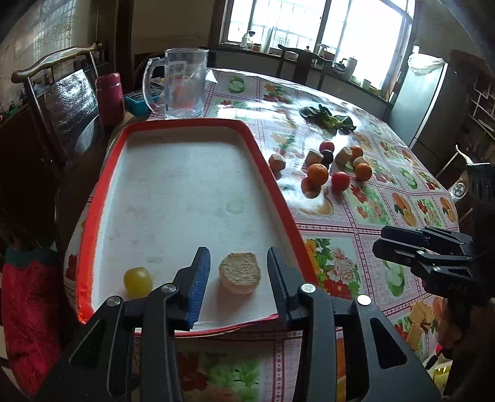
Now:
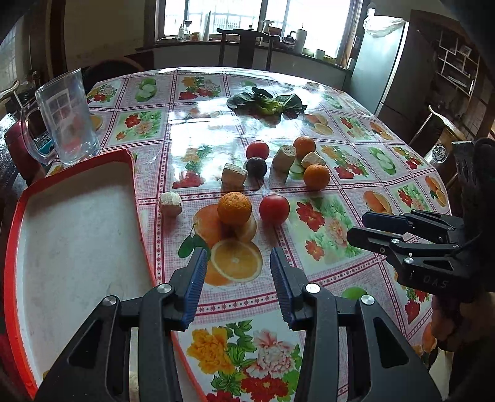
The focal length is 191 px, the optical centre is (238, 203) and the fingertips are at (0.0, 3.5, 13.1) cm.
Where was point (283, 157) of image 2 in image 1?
[343, 154]
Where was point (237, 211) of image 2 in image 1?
[322, 174]
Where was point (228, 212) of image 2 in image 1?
[316, 174]
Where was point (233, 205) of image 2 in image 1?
[320, 169]
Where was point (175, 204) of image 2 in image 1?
[283, 161]
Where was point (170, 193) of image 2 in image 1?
[278, 154]
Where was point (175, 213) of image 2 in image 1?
[280, 168]
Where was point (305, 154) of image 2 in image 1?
[356, 157]
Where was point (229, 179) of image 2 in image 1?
[311, 158]
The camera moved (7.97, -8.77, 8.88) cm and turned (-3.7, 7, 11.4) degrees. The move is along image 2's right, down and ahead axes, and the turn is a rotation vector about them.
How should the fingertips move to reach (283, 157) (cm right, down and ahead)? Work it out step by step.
In image 1: (343, 154)
Lens distortion: too large to triangulate
Depth by eye: about 23.9 cm
Right of the camera: about 5.9 cm
Down from the camera: about -6.0 cm
From the fingertips = (right, down, depth) - fingertips = (5.9, -6.0, 23.9) - (0.0, 3.5, 13.1) = (5.9, -9.5, 10.8) cm
Between the fingers? no
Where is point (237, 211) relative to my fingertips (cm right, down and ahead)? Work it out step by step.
In image 1: (322, 174)
Lens distortion: too large to triangulate
Depth by eye: about 17.9 cm
Right of the camera = (x - centre x) * depth / focal length = (237 - 238) * 17.9 / 191 = -0.1 cm
Down from the camera = (y - centre y) * depth / focal length = (211 - 203) * 17.9 / 191 = 0.7 cm
From the fingertips = (right, down, depth) - fingertips = (-0.1, 0.7, 17.9) - (0.0, 3.5, 13.1) = (-0.1, -2.8, 4.8) cm
Between the fingers? no
